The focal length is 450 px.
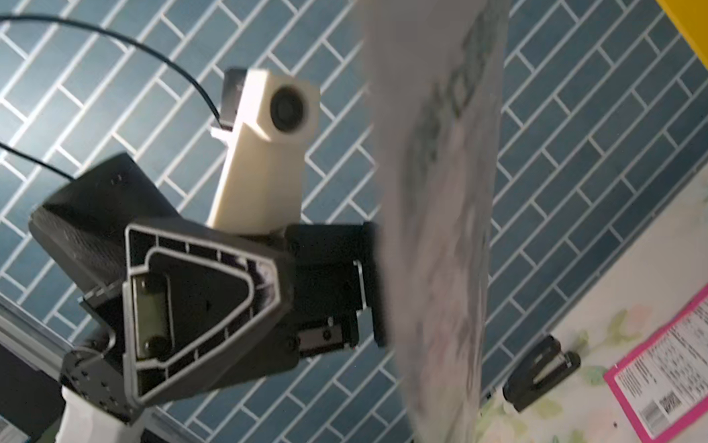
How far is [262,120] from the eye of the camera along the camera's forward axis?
21.3 cm

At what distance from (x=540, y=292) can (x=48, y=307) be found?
2.371 ft

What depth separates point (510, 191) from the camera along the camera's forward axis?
0.66 metres

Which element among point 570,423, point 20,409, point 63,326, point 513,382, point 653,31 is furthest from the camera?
point 20,409

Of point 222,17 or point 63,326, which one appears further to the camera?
point 63,326

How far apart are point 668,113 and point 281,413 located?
2.434 feet

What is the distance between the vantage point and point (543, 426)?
51.6 cm

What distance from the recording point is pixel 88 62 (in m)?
0.65

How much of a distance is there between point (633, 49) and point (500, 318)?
0.43m

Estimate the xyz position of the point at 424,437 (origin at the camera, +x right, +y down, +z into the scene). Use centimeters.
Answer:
(1.3, 3.5, 7.7)

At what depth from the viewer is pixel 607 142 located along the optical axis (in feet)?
2.10

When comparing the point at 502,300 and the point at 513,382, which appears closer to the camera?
the point at 513,382

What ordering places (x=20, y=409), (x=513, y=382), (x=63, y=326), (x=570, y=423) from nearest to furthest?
(x=570, y=423), (x=513, y=382), (x=63, y=326), (x=20, y=409)

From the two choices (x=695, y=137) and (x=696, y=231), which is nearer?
(x=696, y=231)

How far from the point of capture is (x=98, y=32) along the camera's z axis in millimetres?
638

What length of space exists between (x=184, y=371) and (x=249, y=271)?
49 millimetres

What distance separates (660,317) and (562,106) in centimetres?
31.3

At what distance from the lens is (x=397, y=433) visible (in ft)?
2.43

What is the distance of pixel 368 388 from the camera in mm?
726

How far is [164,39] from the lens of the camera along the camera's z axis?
2.095 feet

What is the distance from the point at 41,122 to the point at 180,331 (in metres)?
0.60

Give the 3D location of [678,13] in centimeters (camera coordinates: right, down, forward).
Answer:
(23.5, -14.1, 29.5)

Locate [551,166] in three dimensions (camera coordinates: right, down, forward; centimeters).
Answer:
(30.4, -7.7, 65.1)
